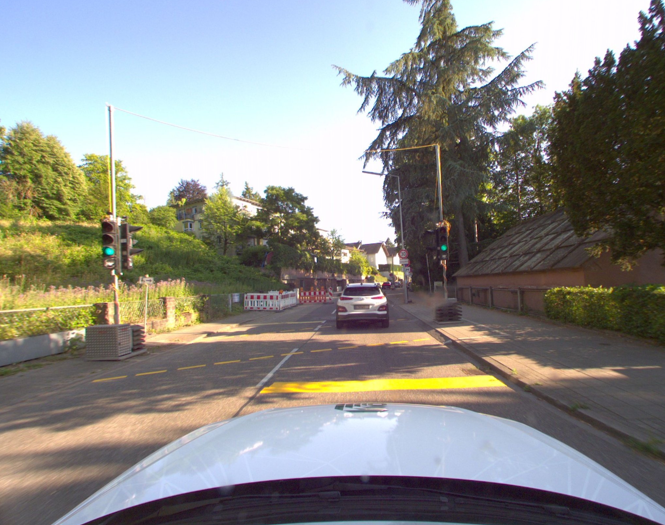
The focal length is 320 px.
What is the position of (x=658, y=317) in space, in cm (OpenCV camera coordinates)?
(618, 103, 553)

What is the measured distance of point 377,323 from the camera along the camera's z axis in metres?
10.4

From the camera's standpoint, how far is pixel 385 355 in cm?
662

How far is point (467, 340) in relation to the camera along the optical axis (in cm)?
725

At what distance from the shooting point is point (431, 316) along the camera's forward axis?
12.5 meters

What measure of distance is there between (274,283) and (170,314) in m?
23.6

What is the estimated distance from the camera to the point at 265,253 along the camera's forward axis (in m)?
39.2

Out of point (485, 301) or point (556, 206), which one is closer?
point (556, 206)

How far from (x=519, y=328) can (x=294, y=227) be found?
3527 centimetres

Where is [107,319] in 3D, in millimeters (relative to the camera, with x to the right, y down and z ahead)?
(-6393, 1638, 9521)

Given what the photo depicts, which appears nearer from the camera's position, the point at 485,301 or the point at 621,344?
the point at 621,344

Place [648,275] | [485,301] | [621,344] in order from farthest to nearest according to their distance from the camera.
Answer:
1. [485,301]
2. [648,275]
3. [621,344]

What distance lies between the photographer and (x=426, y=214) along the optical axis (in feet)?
75.6

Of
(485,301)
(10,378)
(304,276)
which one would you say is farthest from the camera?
(304,276)

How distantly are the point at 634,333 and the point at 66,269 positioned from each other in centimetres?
2628

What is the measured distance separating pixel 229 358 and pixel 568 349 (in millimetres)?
7032

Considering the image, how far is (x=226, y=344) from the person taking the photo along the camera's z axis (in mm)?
9234

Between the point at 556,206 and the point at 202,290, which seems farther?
the point at 202,290

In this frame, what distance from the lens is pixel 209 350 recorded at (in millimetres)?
8547

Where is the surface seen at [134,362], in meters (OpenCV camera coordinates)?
(-4.56, 2.31, 7.60)

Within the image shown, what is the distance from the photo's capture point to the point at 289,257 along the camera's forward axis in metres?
39.0

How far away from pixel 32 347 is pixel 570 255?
15.6 meters

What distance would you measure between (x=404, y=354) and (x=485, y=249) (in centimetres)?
1831
